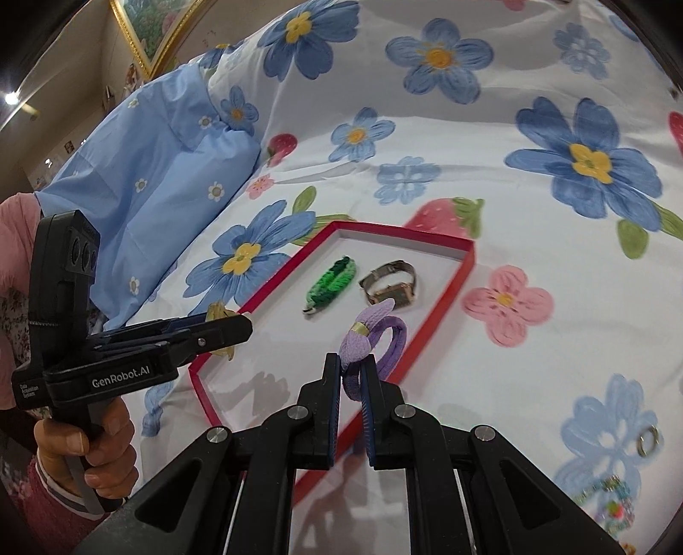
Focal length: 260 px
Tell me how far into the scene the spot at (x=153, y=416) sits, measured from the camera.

8.3 in

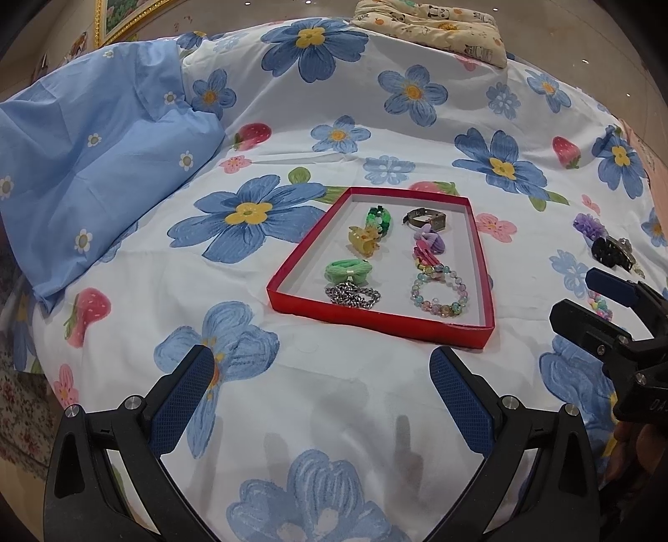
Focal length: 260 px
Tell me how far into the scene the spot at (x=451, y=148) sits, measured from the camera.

21.0 in

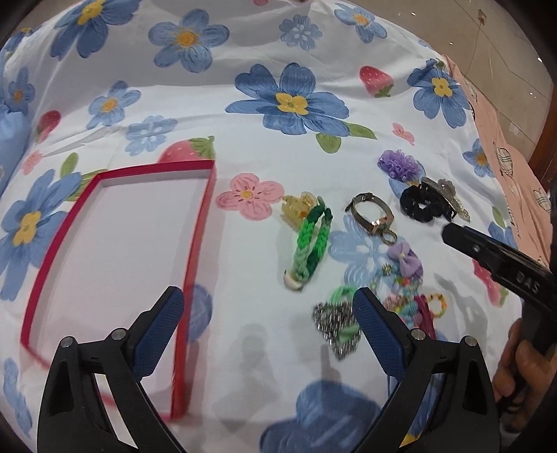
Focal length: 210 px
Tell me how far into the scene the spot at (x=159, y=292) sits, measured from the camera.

7.0 in

